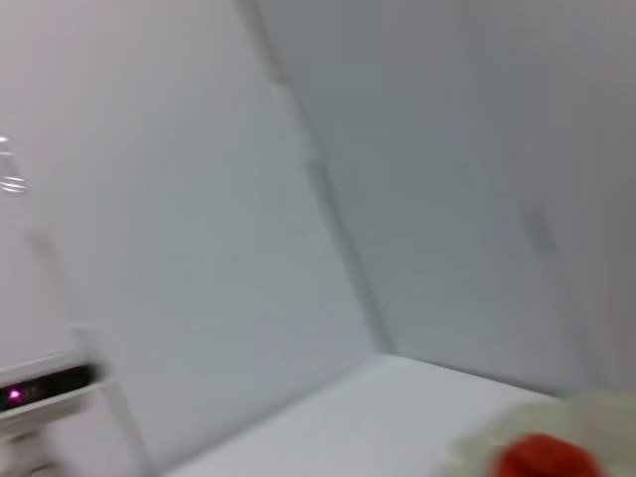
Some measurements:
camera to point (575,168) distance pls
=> Approx. 515 mm
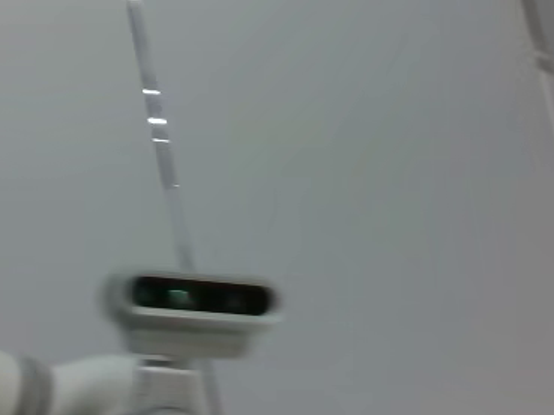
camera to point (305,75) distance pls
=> Approx. 888 mm
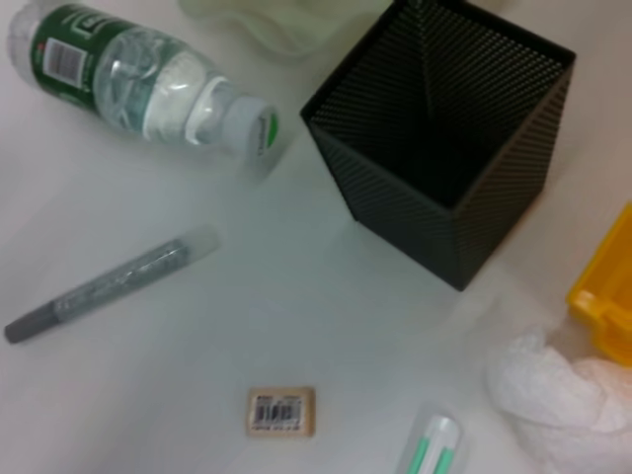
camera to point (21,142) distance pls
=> Approx. 408 mm
